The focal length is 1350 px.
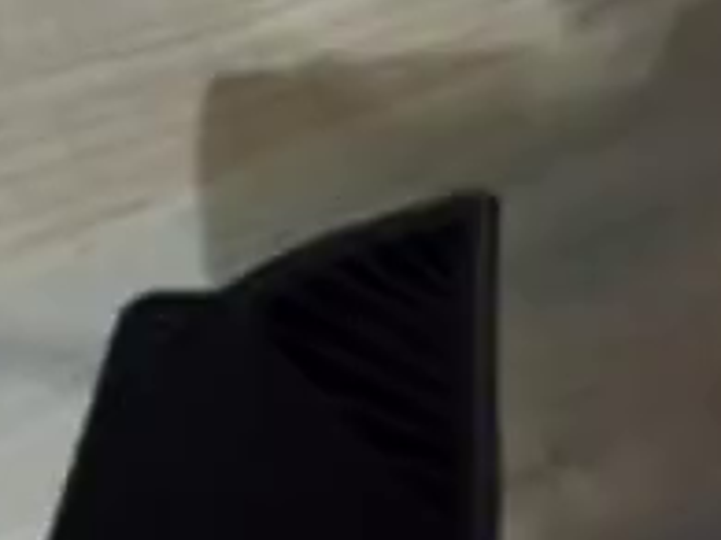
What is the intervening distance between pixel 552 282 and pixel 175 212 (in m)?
0.07

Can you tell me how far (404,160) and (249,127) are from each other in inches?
1.03

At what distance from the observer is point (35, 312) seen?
23.4 centimetres

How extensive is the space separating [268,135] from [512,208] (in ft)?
0.14

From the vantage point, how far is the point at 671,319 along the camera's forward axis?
0.24m

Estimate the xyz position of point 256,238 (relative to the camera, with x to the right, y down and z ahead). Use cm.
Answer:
(-1.7, -0.5, 23.0)

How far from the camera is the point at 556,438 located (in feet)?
0.81

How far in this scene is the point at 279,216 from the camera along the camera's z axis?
0.751 ft

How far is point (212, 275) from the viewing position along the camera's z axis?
23.2 centimetres

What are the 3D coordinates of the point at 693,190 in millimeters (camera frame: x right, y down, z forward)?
(58, -14, 230)

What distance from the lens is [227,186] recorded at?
22.7 centimetres

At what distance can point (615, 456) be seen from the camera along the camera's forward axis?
250 millimetres

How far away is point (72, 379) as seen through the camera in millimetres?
239

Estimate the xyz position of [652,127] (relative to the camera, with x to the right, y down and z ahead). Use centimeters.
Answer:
(5.0, -2.4, 22.6)

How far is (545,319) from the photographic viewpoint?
0.24 meters
